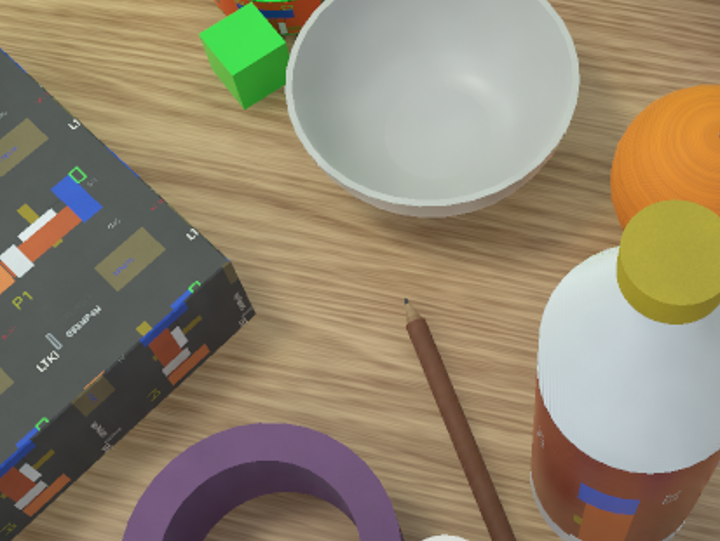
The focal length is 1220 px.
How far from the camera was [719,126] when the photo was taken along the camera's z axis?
0.482 metres

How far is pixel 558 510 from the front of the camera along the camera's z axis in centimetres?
46.4

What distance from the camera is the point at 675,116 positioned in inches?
19.34

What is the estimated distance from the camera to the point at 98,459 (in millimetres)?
533

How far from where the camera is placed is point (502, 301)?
0.544m

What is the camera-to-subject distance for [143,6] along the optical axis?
633 mm

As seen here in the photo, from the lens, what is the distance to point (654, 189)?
1.599 ft

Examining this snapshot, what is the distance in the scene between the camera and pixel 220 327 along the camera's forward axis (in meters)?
0.536
